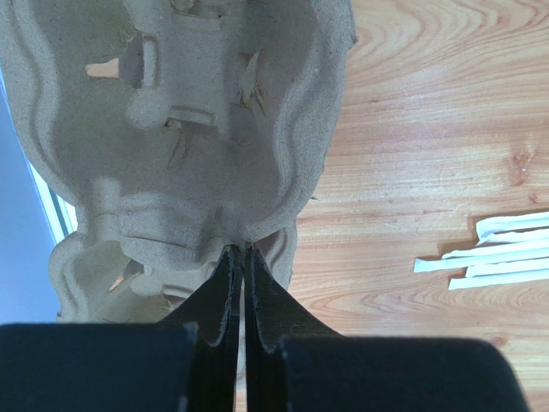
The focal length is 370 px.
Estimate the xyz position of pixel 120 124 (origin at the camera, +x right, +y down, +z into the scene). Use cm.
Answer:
(-6.1, -3.2, 14.3)

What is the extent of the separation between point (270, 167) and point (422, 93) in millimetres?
163

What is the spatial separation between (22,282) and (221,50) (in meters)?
0.278

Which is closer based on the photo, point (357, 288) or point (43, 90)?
point (43, 90)

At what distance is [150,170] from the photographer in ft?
0.459

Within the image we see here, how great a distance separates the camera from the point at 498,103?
9.91 inches

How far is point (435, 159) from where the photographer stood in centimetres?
26.7

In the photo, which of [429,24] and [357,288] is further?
[357,288]

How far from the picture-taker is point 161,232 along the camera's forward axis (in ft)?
0.448

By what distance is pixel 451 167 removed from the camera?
0.887 feet

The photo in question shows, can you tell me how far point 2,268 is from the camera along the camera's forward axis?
27.3cm

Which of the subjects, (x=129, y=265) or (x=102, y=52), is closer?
(x=102, y=52)

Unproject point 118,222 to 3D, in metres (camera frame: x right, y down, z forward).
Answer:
(-0.060, 0.006, 0.137)

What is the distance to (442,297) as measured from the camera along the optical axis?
0.323 metres

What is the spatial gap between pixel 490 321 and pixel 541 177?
0.135 m

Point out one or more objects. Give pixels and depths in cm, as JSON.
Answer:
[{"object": "brown pulp cup carrier", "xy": [185, 129], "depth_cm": 15.1}]

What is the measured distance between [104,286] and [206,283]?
0.076 metres

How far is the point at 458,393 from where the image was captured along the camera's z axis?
0.031 metres
